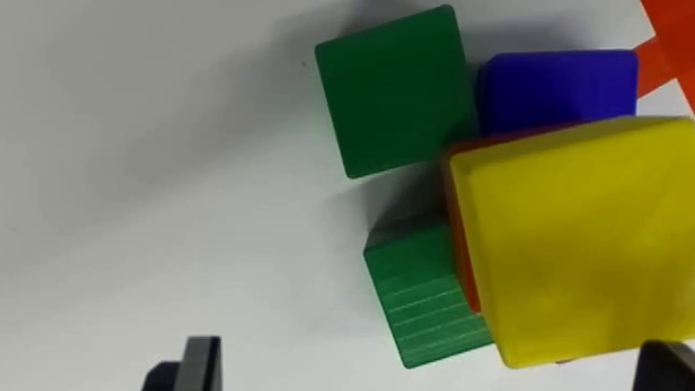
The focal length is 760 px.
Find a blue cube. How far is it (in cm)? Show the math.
Position in the image: (550, 88)
Endpoints: (477, 96), (636, 77)
Apparent span = √((636 − 477)² + (96 − 77)²) = 160 px
True span ≈ 5.2 cm
Depth = focal length × true span / apparent span = 760 × 5.2 / 160 = 24.7 cm
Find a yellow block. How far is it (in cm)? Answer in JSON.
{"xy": [584, 207], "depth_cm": 16.9}
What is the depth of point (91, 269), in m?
0.353
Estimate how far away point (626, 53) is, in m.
0.253
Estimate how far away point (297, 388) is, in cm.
34.9
